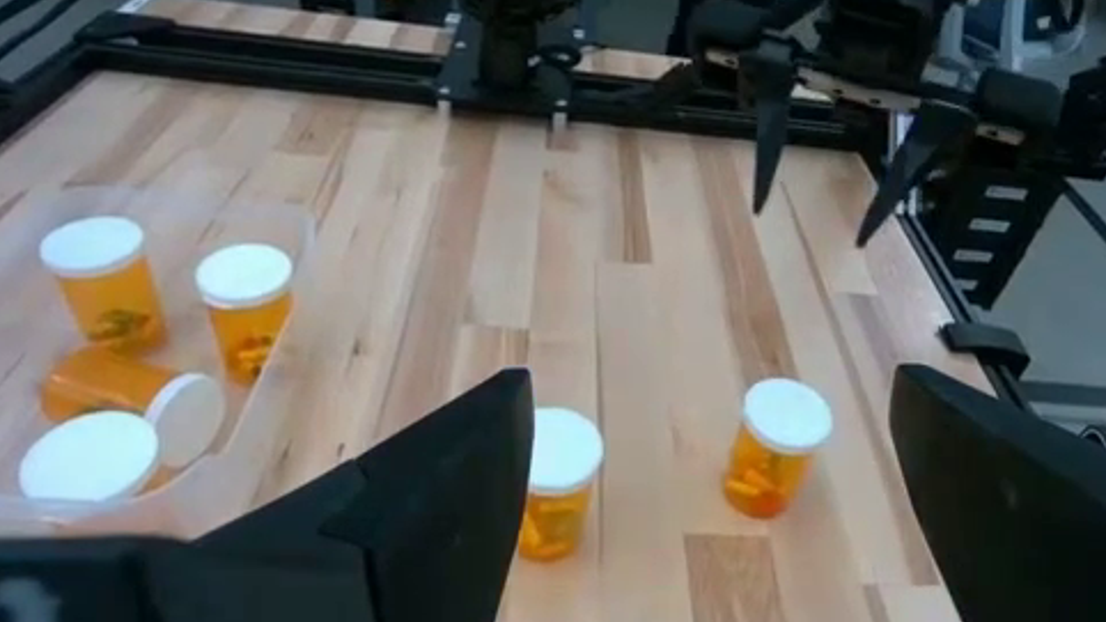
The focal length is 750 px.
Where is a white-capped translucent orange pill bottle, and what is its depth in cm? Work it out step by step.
Position in the image: (567, 437)
Opposite edges: (552, 558), (571, 412)
Size in the image = sqrt((571 - 552)^2 + (558 - 412)^2) = 147 px
True size: about 7.3 cm
Distance from the camera = focal length * true size / size in the image = 750 * 7.3 / 147 = 37.2 cm
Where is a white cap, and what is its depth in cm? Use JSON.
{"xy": [88, 462], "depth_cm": 28.6}
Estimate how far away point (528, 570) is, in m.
0.356
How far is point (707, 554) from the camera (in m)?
0.379
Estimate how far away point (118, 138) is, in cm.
58.1
